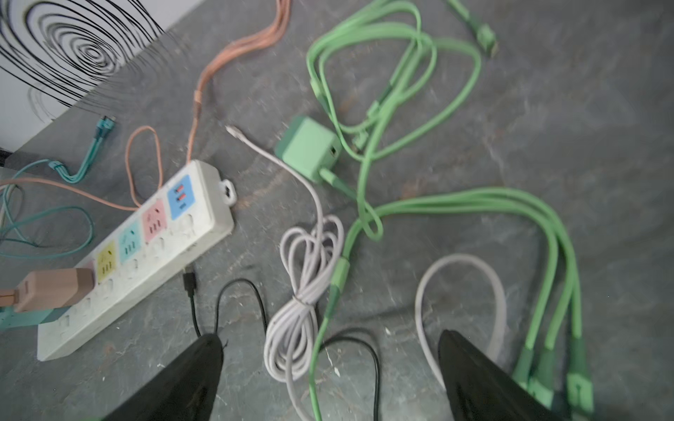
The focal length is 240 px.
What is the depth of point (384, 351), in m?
0.17
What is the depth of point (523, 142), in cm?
15.8
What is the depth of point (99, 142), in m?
0.39
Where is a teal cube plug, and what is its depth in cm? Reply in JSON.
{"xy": [310, 145], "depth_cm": 19.4}
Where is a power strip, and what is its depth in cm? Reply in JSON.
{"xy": [183, 220], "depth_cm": 23.0}
